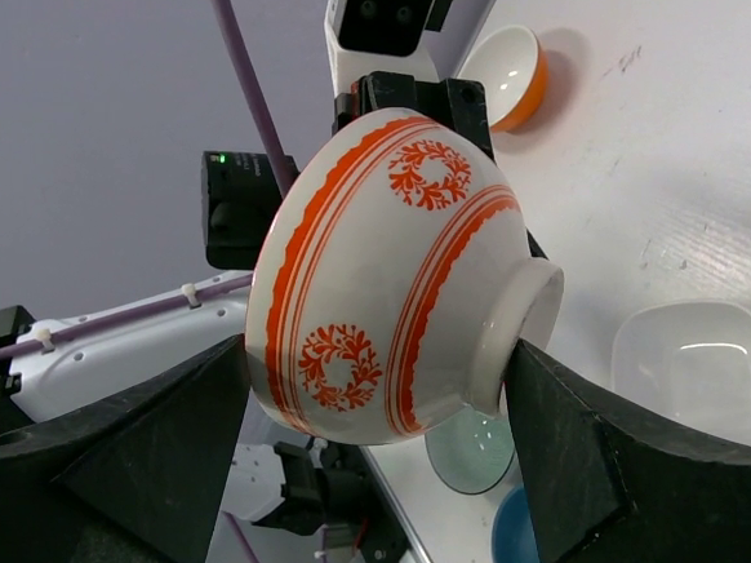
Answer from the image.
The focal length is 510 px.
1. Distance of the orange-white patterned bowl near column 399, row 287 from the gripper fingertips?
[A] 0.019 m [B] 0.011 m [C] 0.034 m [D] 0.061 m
[C]
